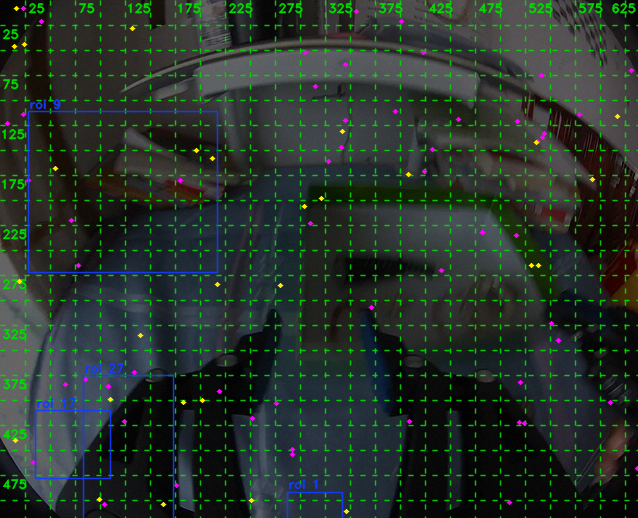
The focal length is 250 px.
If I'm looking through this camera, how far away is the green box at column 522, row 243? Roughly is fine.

23 cm

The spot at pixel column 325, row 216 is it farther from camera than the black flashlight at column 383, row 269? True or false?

True

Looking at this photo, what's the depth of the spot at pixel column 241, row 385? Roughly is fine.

7 cm

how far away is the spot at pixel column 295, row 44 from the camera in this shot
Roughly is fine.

14 cm

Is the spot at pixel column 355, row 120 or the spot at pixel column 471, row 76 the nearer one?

The spot at pixel column 471, row 76

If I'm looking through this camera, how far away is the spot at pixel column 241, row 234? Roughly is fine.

33 cm

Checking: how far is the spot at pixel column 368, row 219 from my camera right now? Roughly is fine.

31 cm

